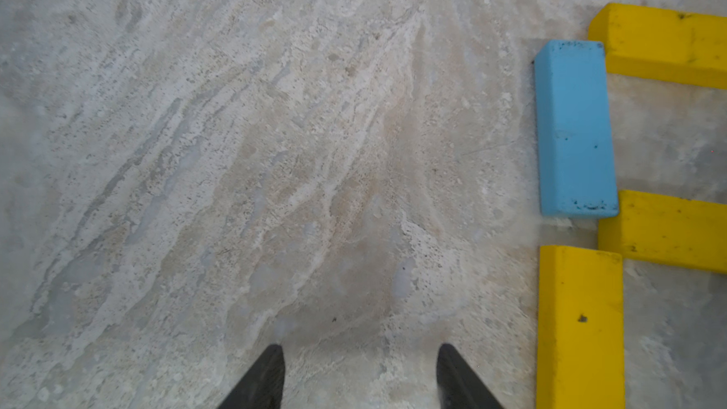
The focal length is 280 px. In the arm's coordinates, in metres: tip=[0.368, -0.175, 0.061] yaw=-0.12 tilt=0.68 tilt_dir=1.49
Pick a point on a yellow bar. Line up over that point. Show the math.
Yellow bar: pixel (666, 229)
Where the gripper would land: (365, 324)
Error right in the image ≈ 0.141 m
Error up in the image ≈ 0.042 m
Image right, in the arm's axes = (cos(yaw), sin(yaw)) = (cos(-0.12), sin(-0.12)) = (0.993, -0.120)
Image up, in the arm's axes = (-sin(yaw), cos(yaw)) = (0.120, 0.993)
Move = error right × image right + error up × image up = 0.141 × (0.993, -0.120) + 0.042 × (0.120, 0.993) = (0.145, 0.025) m
New position = tip + move = (0.368, -0.175) + (0.145, 0.025) = (0.513, -0.150) m
Length of the move = √(0.145² + 0.025²) = 0.147 m
Lined up before the move (within 0.02 m)? 0.147 ≥ 0.02, so no
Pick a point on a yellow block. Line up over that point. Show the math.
Yellow block: pixel (663, 44)
Where the gripper would land: (365, 324)
Error right in the image ≈ 0.156 m
Error up in the image ≈ 0.131 m
Image right, in the arm's axes = (cos(yaw), sin(yaw)) = (cos(-0.12), sin(-0.12)) = (0.993, -0.120)
Image up, in the arm's axes = (-sin(yaw), cos(yaw)) = (0.120, 0.993)
Move = error right × image right + error up × image up = 0.156 × (0.993, -0.120) + 0.131 × (0.120, 0.993) = (0.171, 0.111) m
New position = tip + move = (0.368, -0.175) + (0.171, 0.111) = (0.539, -0.064) m
Length of the move = √(0.171² + 0.111²) = 0.204 m
Lined up before the move (within 0.02 m)? 0.204 ≥ 0.02, so no
